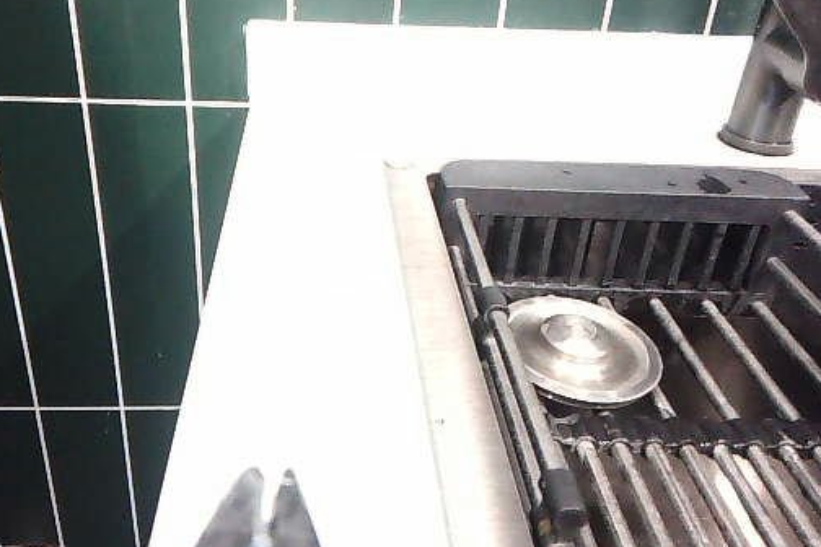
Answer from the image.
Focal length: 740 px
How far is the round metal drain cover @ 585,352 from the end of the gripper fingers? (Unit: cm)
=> 31.5
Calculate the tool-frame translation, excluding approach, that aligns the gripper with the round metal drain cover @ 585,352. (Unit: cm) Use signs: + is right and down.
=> (13.1, 17.2)
